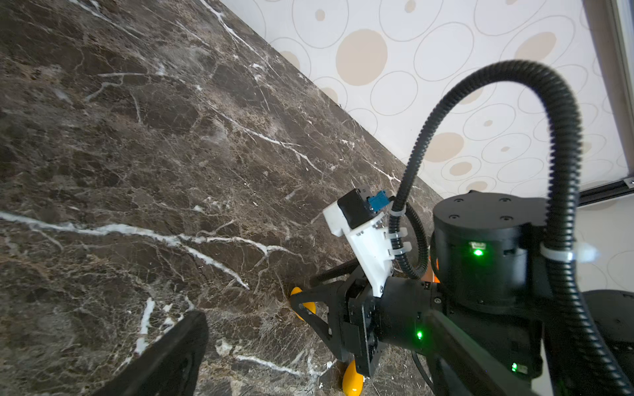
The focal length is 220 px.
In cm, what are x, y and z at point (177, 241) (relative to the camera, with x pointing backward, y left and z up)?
(-22.4, 13.9, -4.1)

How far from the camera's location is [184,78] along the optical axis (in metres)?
0.294

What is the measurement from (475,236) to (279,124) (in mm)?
321

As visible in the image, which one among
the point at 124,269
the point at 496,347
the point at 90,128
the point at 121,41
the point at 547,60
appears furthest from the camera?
the point at 547,60

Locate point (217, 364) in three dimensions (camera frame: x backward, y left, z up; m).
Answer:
(-0.209, 0.092, -0.148)

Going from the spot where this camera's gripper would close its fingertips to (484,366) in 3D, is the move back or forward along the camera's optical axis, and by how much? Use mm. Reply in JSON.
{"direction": "back", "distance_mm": 30}

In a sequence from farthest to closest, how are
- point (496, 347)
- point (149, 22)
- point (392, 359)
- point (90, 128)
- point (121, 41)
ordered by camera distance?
point (392, 359) > point (149, 22) > point (121, 41) > point (90, 128) > point (496, 347)

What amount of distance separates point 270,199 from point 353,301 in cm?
17.7

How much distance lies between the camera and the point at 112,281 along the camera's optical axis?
0.605 ft

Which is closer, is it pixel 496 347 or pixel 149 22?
pixel 496 347

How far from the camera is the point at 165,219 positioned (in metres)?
0.224

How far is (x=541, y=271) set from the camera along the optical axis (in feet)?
0.422

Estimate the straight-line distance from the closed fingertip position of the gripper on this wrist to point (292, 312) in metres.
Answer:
0.200

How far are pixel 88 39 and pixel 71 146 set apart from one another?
126 mm

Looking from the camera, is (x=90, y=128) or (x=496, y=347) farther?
(x=90, y=128)

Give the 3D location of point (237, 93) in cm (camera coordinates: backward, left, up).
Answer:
(-34.3, 11.9, 15.1)

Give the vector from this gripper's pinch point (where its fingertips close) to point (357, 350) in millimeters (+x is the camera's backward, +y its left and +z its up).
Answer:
(-93, -37, -70)

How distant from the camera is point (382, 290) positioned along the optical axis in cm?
20.3

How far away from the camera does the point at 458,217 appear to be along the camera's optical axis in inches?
5.88

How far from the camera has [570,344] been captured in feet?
0.417

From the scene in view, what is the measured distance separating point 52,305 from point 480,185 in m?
0.928

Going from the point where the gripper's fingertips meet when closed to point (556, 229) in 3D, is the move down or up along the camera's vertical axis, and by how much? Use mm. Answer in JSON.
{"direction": "up", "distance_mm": 36}

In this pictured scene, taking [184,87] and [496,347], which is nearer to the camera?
[496,347]

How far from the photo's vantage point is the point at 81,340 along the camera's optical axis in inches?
6.43

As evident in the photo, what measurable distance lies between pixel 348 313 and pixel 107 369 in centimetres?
19.0

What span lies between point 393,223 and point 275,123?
258mm

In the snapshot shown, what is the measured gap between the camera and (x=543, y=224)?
0.403 feet
